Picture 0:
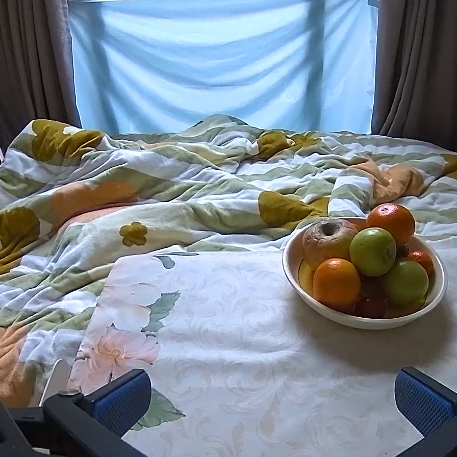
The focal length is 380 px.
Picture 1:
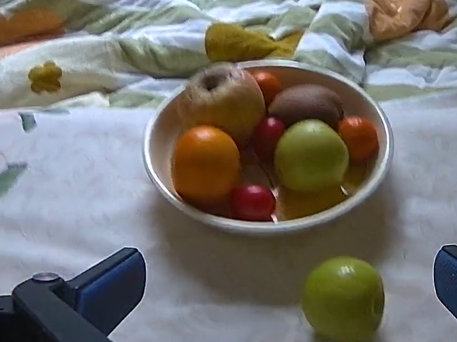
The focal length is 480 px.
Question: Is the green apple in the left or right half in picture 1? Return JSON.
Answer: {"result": "right"}

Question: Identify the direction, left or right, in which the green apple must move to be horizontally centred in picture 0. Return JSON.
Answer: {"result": "left"}

